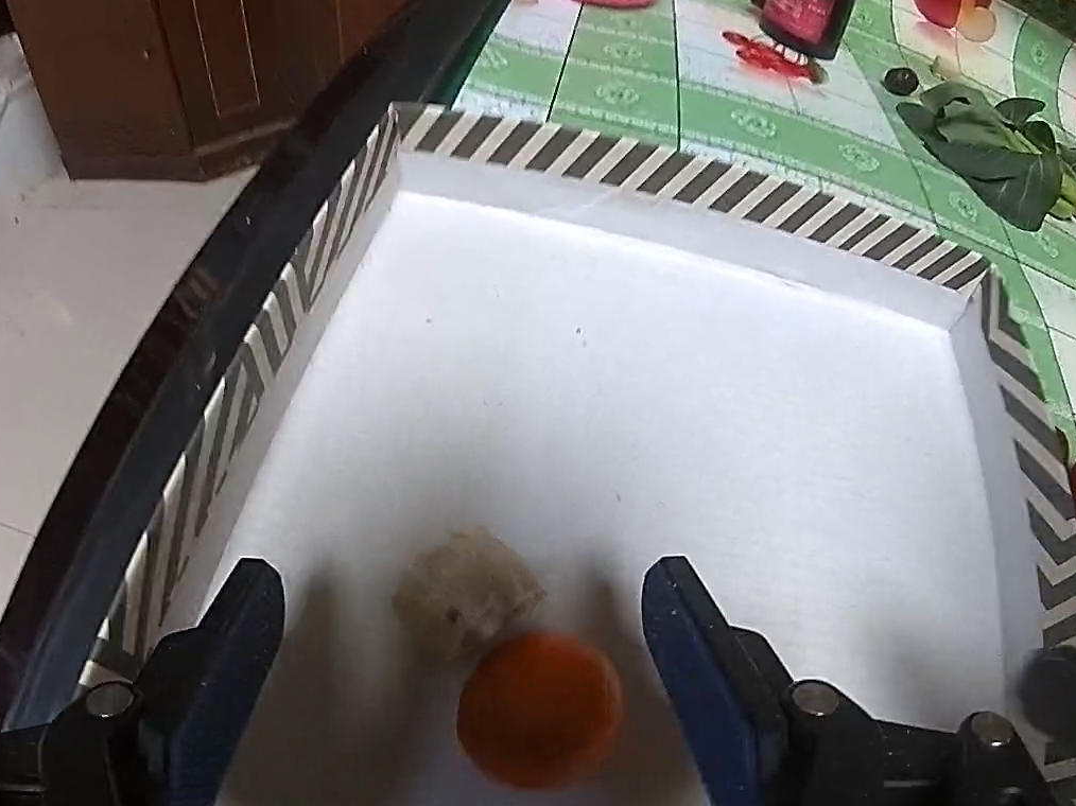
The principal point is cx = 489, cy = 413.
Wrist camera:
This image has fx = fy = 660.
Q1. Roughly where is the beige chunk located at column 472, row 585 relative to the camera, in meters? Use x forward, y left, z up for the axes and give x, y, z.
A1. (0.123, -0.002, -0.036)

